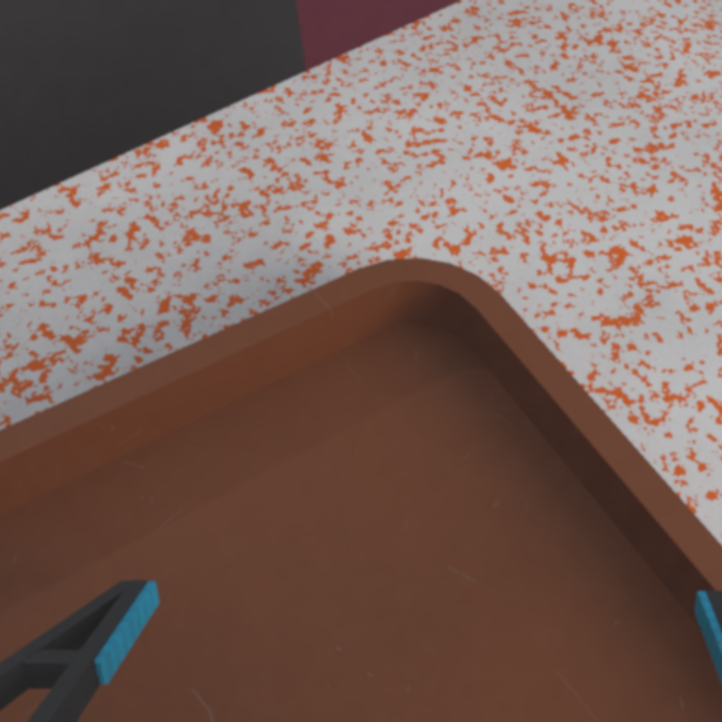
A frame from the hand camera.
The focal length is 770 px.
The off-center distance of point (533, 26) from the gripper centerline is 2.4 cm to the right.
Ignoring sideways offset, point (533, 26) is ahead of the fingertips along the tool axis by 18.0 cm.
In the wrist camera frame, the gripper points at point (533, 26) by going up.
